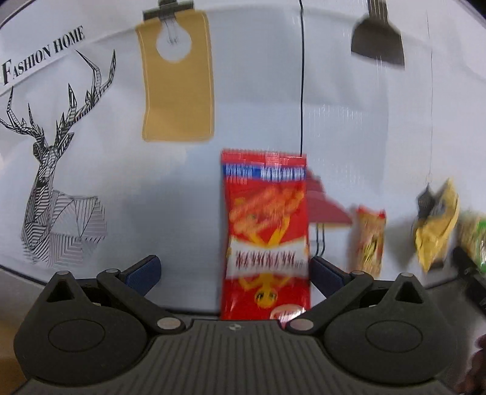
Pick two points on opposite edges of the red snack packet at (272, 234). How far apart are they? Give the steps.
Actual size ≈ 5.4 cm
Edge pixels: (227, 234), (308, 234)
Apparent size = 308 - 227 = 81 px
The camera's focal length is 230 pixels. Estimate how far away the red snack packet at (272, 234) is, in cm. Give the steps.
Depth = focal length × actual size / apparent size = 230 × 5.4 / 81 = 15.3 cm
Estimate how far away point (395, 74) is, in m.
0.126
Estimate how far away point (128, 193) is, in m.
0.153
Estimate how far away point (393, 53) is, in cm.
11.8
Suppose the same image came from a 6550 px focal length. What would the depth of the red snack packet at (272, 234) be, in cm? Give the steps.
Depth = focal length × actual size / apparent size = 6550 × 5.4 / 81 = 436.7 cm
